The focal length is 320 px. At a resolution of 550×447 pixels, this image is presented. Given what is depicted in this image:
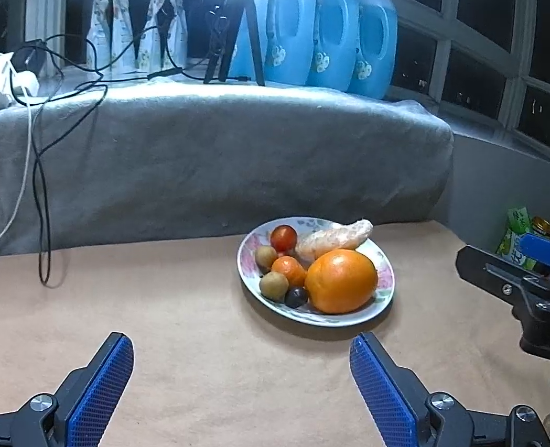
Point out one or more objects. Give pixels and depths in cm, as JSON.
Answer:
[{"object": "large orange", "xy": [341, 280], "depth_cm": 29.6}]

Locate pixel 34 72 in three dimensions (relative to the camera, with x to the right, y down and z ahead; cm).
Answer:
(-31.0, -21.2, 30.6)

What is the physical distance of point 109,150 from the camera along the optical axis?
12.45 inches

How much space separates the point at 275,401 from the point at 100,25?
32.64 inches

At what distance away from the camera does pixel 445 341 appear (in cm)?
30.1

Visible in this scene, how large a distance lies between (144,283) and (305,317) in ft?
0.578

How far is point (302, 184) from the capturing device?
1.386 ft

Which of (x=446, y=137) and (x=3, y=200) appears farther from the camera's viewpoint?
(x=446, y=137)

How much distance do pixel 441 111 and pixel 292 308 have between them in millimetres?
1464

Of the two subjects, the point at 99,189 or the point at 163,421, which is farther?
the point at 99,189

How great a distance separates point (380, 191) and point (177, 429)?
16.18 inches

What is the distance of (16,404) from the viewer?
16.8 cm

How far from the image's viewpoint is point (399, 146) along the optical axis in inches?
17.26

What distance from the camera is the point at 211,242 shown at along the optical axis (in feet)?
1.343

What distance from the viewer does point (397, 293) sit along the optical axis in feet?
1.193

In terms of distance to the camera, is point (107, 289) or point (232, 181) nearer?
point (107, 289)

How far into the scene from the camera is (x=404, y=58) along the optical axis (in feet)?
3.961

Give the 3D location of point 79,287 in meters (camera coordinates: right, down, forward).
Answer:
(-0.212, 0.067, 0.300)
